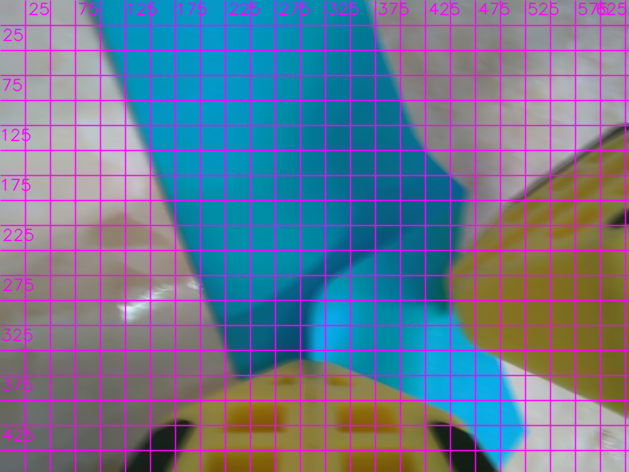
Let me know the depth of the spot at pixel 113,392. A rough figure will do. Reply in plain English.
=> Its depth is about 75mm.
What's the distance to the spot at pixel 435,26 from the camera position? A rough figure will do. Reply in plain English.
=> About 165mm.
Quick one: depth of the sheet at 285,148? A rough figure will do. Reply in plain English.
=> Around 108mm.
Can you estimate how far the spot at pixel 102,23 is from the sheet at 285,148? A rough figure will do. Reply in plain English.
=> Straight line: 51mm.
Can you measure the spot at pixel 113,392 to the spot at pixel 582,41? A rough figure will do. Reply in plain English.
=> It's about 343mm.
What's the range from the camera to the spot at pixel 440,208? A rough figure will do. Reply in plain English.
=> It's about 140mm away.
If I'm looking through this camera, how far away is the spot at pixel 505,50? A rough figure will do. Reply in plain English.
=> It's roughly 198mm from the lens.
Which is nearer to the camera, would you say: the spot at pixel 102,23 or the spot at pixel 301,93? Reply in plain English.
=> The spot at pixel 102,23 is nearer.
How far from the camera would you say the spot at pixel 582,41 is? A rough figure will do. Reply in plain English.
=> The camera is 267mm from the spot at pixel 582,41.
